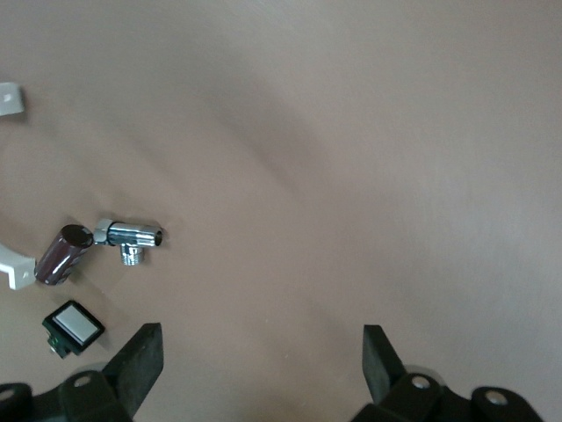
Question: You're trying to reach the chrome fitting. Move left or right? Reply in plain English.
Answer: To bring the tool in line with the chrome fitting, nudge it left.

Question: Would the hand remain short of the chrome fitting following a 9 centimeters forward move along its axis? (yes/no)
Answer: Yes

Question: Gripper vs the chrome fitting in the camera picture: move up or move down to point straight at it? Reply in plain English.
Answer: Seen from the hand camera, aiming at the chrome fitting calls for a shift up.

